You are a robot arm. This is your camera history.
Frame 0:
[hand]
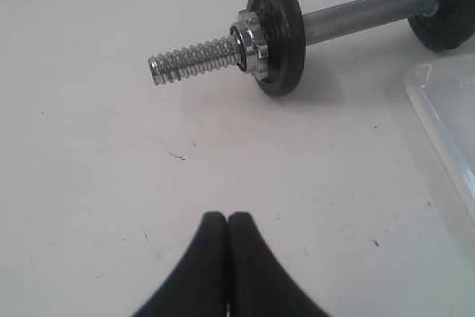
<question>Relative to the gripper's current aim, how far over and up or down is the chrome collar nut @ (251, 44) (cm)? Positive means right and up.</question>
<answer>[2.1, 1.5]</answer>
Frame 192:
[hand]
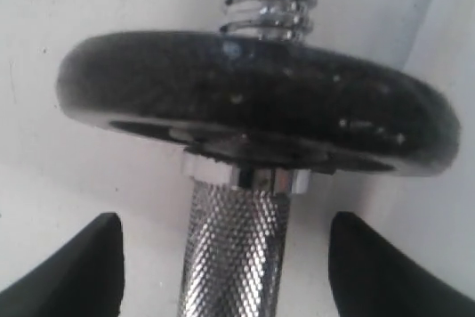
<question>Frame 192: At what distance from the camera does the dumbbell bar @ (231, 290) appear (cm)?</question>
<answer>10.1</answer>
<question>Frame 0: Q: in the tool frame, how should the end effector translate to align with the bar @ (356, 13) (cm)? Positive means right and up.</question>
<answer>[10.5, 3.4]</answer>
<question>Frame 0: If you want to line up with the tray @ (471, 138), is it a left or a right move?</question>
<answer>right</answer>
